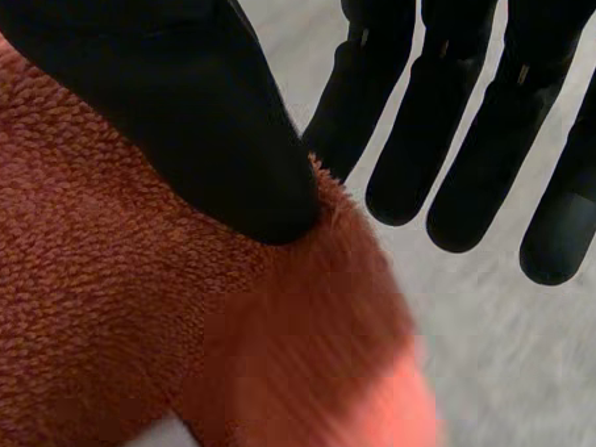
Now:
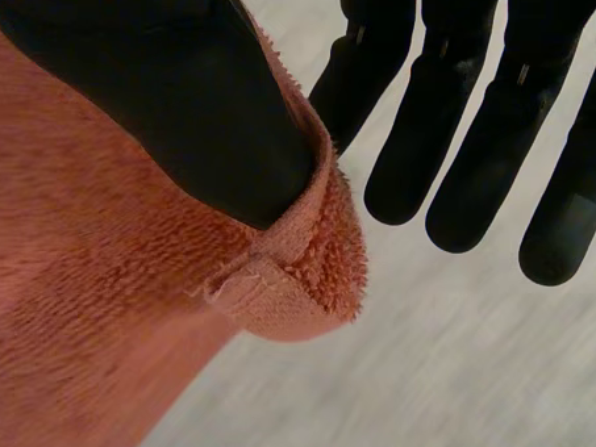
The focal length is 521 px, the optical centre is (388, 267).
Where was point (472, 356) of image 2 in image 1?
out of view
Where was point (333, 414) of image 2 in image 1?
[590, 409]
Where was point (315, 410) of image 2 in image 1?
[569, 403]
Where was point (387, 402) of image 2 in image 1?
out of view
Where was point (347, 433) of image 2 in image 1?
out of view
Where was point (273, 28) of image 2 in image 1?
out of view
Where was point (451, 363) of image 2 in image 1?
out of view
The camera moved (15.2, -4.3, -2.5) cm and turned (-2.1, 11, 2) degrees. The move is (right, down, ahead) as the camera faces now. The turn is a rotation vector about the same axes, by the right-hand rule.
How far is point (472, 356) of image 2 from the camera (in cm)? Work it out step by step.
Same point in image 1: out of view, so can't triangulate
Depth ≈ 55.1 cm
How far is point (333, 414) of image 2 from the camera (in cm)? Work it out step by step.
Same point in image 1: (590, 409)
Lens distortion: small
Without the rotation = (590, 409) rotated by (2.1, -11, -2) degrees = (485, 377)
Parallax in x = 485 − 333 = 152 px
Pixels from centre = 485 − 388 = 97 px
Depth = (focal length × move right − pixels from centre × move ahead) / parallax = (521 × 15.2 − 97 × (-2.5)) / 152 = (7919.2 − (-242.5)) / 152 = 8161.7 / 152 = 53.7 cm
